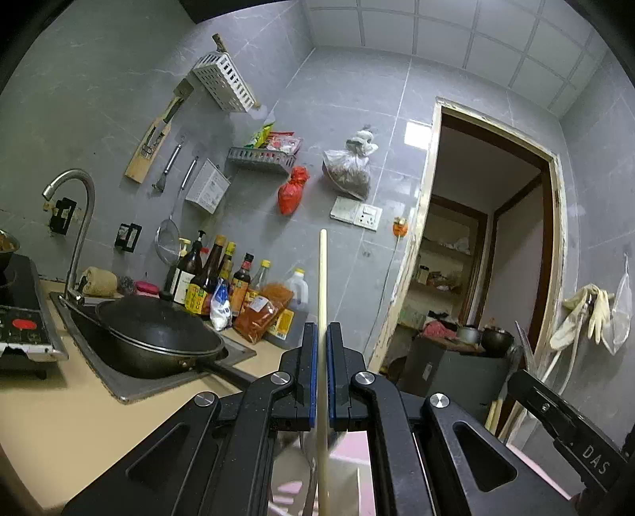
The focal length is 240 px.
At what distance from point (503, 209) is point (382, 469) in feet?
7.44

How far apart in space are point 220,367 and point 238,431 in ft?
1.09

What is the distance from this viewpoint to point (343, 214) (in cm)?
84.3

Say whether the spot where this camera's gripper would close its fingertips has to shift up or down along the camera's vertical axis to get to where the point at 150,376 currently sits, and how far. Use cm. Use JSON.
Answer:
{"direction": "down", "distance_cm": 14.1}

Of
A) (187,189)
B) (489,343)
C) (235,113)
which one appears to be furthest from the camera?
(489,343)

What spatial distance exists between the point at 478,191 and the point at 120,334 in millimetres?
2446

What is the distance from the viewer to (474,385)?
0.98m

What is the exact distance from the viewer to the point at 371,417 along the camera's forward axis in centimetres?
6.6

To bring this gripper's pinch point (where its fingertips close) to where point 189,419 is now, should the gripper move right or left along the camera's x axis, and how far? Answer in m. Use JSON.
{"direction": "left", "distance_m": 0.038}

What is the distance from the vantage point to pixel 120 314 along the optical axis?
13.40 inches

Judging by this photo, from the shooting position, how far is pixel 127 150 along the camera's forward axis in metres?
0.44

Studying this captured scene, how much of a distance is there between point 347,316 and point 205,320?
460 millimetres

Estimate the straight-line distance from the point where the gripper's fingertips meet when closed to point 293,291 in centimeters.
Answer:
63.3

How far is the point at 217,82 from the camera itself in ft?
1.79

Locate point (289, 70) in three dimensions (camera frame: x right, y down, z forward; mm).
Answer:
(-152, -1031, 961)

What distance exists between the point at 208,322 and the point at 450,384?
1.13 metres

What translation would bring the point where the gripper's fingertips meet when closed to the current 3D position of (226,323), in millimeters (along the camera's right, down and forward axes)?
(-276, 129, 544)

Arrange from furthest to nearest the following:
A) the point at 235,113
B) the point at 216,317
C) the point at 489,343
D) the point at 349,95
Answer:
the point at 489,343 > the point at 349,95 > the point at 235,113 > the point at 216,317

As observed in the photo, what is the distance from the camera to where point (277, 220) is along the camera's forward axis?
88.9 centimetres

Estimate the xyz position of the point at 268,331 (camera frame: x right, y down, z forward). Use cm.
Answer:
(-15.9, 19.8, 73.2)

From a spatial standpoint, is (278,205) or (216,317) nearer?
(216,317)

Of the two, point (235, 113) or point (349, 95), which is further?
point (349, 95)

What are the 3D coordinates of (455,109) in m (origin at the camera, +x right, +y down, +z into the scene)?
(0.649, -0.755, 0.847)

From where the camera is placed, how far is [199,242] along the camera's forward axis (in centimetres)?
72.6

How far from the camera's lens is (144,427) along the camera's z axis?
174 mm

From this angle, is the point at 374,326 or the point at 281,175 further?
the point at 281,175

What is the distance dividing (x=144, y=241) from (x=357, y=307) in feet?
2.38
